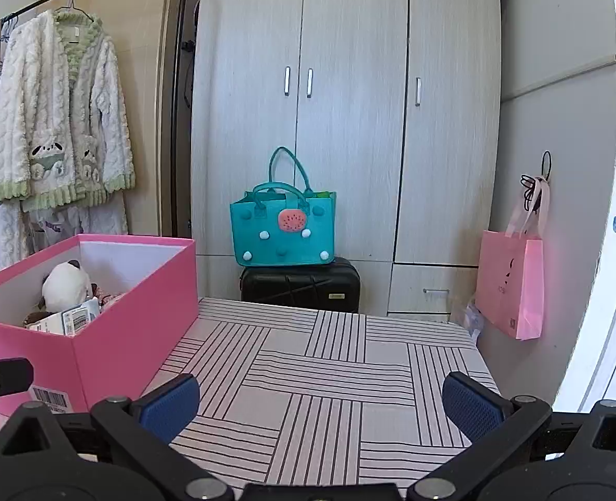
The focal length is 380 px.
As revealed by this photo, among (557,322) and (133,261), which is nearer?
(133,261)

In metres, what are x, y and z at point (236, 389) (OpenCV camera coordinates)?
(-0.074, 0.141, 0.375)

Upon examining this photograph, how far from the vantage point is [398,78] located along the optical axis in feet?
3.859

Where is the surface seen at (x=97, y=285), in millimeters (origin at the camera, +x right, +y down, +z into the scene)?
(-324, 47, 534)

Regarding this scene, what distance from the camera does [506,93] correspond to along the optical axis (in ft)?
3.968

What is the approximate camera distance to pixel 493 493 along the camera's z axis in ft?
0.157

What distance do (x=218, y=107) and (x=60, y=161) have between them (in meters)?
0.536

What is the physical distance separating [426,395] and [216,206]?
1.058m

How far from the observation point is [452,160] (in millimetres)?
1245

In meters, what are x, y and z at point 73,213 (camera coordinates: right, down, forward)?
(-0.960, -0.173, 1.384)

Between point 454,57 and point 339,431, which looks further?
point 454,57

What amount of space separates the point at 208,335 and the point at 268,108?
0.924m

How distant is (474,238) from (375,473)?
1200mm

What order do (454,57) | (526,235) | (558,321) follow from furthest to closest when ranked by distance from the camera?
1. (454,57)
2. (526,235)
3. (558,321)

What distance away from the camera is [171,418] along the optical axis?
0.095m

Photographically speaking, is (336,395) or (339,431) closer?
(339,431)

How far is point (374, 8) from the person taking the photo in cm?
111.1

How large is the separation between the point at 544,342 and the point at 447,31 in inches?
41.06

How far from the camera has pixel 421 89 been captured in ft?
3.885

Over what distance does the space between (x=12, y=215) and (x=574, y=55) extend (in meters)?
1.586

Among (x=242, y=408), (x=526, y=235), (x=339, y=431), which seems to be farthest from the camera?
(x=526, y=235)

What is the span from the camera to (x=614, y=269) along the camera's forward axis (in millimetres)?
647

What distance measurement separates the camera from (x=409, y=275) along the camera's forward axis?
1355 millimetres
